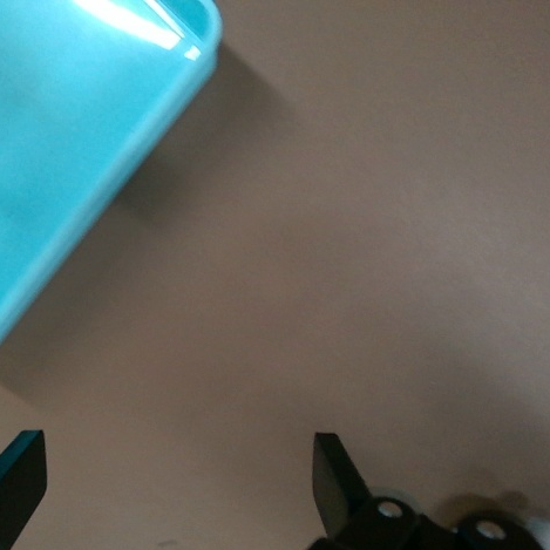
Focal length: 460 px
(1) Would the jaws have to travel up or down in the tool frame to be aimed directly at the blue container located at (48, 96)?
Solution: up
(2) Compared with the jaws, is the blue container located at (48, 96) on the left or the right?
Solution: left
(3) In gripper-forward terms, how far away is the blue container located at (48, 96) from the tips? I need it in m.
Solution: 0.174
